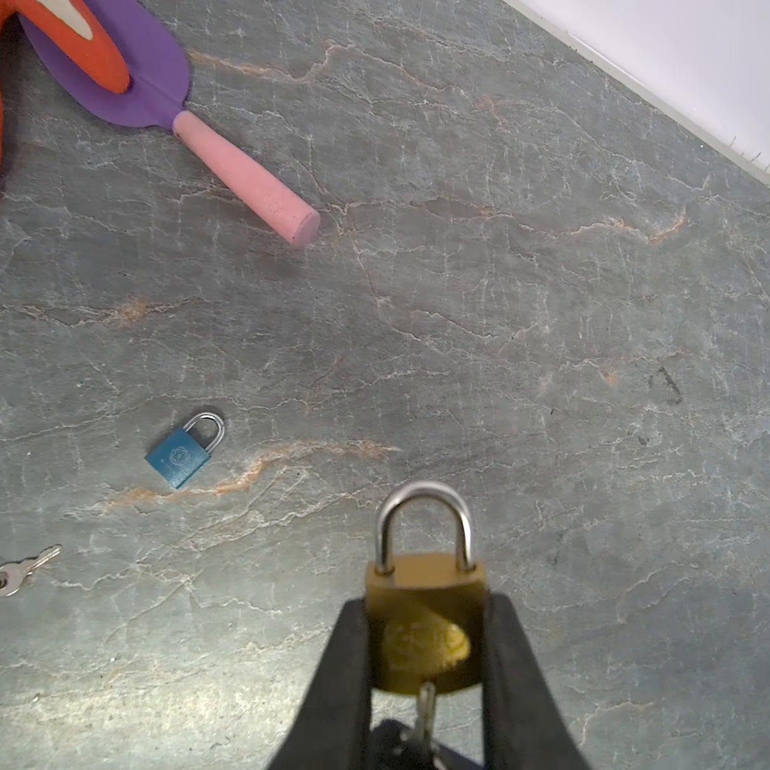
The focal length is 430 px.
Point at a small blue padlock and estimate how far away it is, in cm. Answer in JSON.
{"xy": [179, 456], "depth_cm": 24.8}
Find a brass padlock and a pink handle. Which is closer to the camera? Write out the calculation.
Brass padlock: pixel (423, 589), depth ~ 8.6 cm
Pink handle: pixel (286, 212), depth ~ 26.2 cm
Depths: 8.6 < 26.2
Answer: brass padlock
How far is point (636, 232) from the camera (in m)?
0.45
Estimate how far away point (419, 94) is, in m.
0.36
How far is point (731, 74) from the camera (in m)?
0.48
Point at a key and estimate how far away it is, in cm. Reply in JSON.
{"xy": [12, 573], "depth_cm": 22.0}
